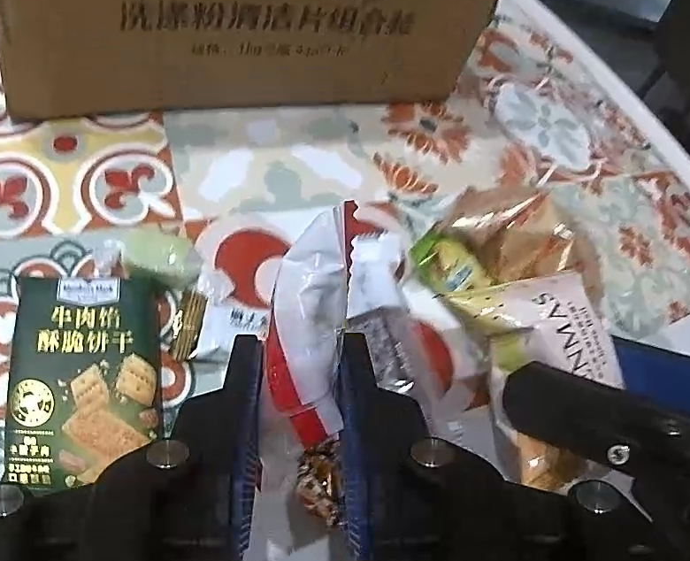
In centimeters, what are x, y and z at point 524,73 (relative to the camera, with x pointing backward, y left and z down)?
(-35.2, -13.0, -14.3)

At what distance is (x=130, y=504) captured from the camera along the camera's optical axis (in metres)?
0.073

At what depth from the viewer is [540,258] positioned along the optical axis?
0.194 meters

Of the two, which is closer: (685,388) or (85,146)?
(685,388)

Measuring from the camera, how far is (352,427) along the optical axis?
0.095m

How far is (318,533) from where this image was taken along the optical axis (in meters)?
0.151

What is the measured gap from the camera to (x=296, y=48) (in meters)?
0.225

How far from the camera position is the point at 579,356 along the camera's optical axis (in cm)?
14.0

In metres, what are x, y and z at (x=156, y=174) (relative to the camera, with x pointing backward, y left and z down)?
(-0.211, 0.077, -0.043)

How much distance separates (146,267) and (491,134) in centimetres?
20.6

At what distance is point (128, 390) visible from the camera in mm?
147

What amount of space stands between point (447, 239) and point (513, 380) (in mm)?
85

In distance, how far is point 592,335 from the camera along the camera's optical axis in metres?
0.142

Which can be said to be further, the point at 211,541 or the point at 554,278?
the point at 554,278

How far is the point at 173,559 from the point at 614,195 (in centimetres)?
30.3

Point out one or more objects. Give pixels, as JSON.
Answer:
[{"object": "clear wrapper", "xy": [304, 320]}]

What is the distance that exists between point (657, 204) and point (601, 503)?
0.963 feet

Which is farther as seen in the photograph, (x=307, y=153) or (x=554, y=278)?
(x=307, y=153)
